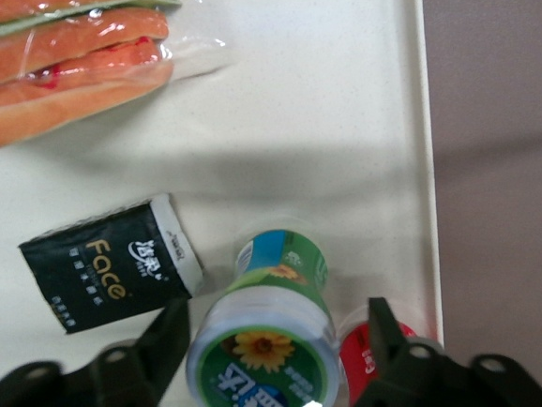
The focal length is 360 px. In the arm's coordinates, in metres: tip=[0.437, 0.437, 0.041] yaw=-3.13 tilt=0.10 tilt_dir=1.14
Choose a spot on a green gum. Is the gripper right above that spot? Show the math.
Green gum: at (273, 333)
Where the gripper would land: (281, 306)
Gap right in the picture ≈ 0.001 m
Gap up in the picture ≈ 0.009 m, after correcting for the viewing angle (in raw pixels, the point is below the landing spot)
Picture right, in the arm's axes = (cos(yaw), sin(yaw)) = (cos(-3.13), sin(-3.13)) = (-1.000, -0.012)
Picture up, in the arm's axes = (-sin(yaw), cos(yaw)) = (0.012, -1.000)
Move = gap right × picture right + gap up × picture up = 0.001 × (-1.000, -0.012) + 0.009 × (0.012, -1.000) = (-0.001, -0.009) m
Target = tip + move = (0.437, 0.437) + (-0.001, -0.009) = (0.436, 0.428) m
Distance to move = √((-0.001)² + (-0.009)²) = 0.009 m
Lined up (within 0.02 m)? 0.009 < 0.02, so yes
